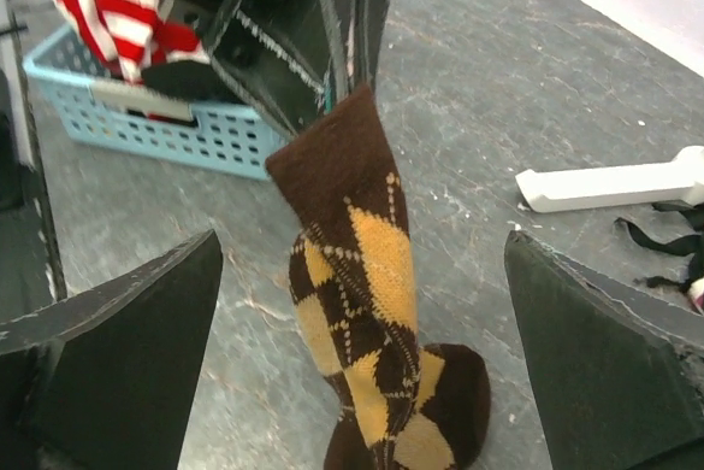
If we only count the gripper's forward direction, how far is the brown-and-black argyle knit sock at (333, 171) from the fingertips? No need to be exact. 1 inch.
